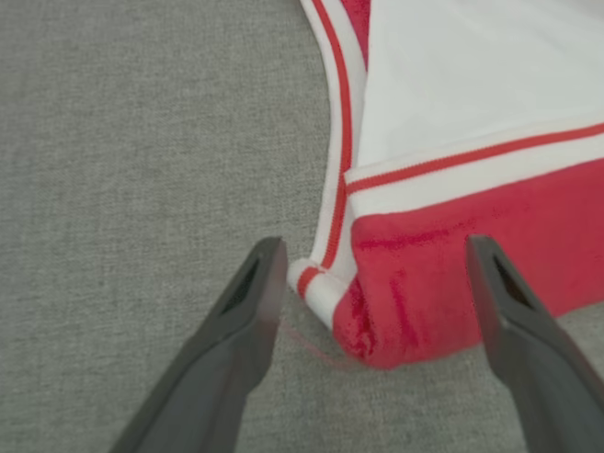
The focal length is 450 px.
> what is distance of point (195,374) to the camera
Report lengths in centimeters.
7.6 centimeters.
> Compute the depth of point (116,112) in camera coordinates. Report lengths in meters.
0.173 meters.
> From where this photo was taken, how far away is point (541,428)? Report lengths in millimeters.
63 millimeters.
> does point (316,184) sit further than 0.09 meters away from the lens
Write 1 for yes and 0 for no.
1
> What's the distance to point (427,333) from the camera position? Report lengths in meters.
0.115 meters.
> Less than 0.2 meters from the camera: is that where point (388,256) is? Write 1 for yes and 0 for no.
1
